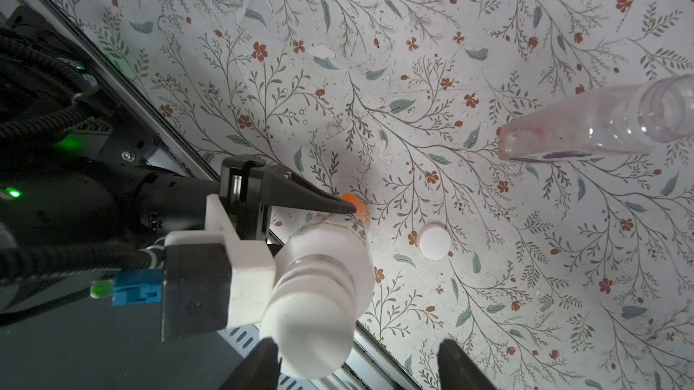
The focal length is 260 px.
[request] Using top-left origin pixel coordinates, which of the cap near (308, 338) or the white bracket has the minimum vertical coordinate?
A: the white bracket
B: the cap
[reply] A
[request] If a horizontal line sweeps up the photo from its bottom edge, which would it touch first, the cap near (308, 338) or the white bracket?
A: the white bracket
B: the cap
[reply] B
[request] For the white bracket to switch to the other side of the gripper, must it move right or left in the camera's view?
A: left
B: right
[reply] B
